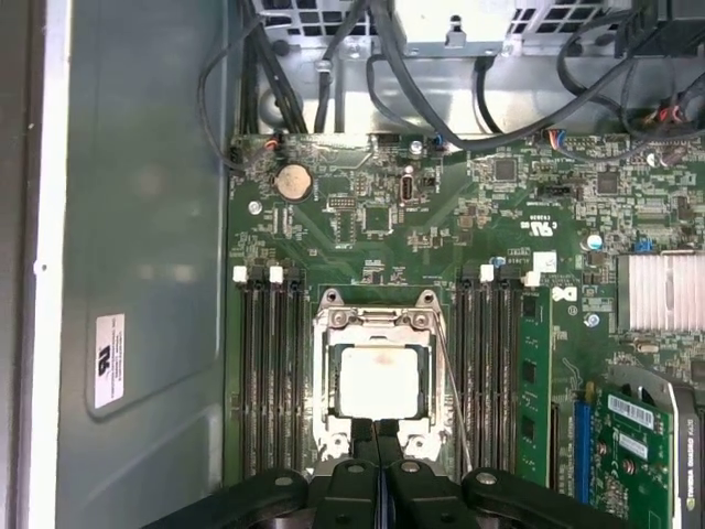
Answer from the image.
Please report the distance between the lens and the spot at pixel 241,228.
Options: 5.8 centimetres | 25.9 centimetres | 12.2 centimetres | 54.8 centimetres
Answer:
25.9 centimetres
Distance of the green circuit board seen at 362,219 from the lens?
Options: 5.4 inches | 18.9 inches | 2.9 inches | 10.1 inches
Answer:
10.1 inches
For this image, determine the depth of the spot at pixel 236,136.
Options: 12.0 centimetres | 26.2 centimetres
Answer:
26.2 centimetres
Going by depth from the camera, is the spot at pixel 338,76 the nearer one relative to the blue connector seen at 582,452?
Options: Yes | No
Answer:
No
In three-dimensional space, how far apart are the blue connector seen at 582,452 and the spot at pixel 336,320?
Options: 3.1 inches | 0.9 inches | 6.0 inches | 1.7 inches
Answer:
6.0 inches
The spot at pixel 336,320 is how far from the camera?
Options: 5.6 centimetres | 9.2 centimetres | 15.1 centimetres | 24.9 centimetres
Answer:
24.9 centimetres
